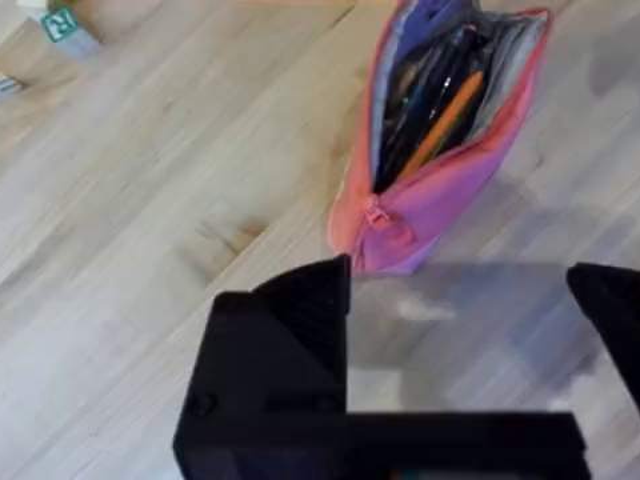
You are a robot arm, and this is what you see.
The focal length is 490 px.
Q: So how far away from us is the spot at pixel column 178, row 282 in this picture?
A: 42.5cm
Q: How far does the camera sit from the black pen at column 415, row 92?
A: 37.0cm
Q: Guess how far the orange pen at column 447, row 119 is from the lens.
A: 35.9cm
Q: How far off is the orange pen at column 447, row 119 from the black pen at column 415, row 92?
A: 3.4cm
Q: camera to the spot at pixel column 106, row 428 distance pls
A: 41.5cm
